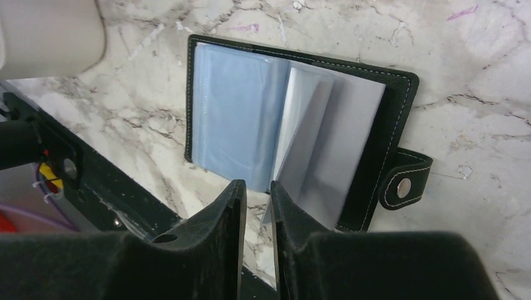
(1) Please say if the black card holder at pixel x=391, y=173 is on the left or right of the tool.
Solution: Easy: right.
